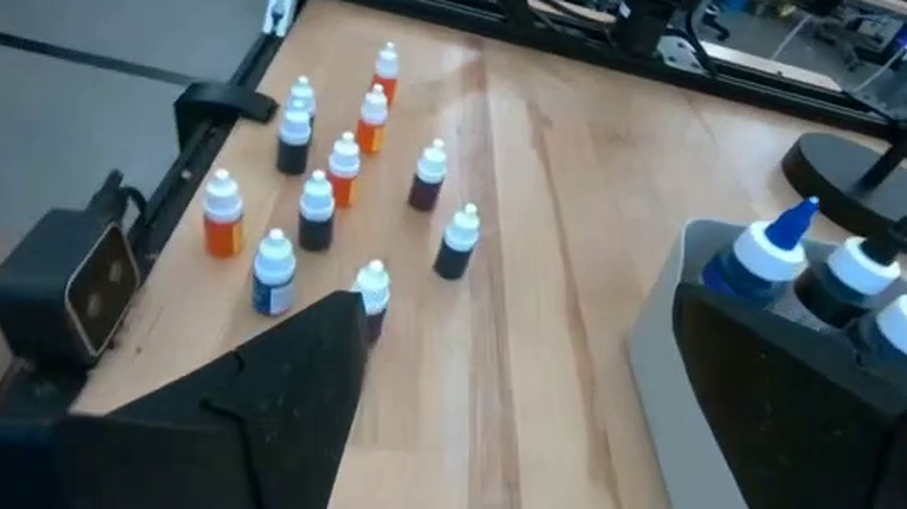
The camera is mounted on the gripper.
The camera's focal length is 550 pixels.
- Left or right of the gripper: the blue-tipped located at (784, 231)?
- right
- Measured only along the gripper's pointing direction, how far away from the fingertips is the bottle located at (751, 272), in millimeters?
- 130 mm
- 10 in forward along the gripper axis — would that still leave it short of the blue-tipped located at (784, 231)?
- no
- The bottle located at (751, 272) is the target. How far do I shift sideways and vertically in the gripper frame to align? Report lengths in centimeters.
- right by 11.8 cm, down by 6.0 cm
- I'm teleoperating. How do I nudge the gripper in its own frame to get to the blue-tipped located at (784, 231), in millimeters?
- right by 130 mm, down by 39 mm, forward by 129 mm
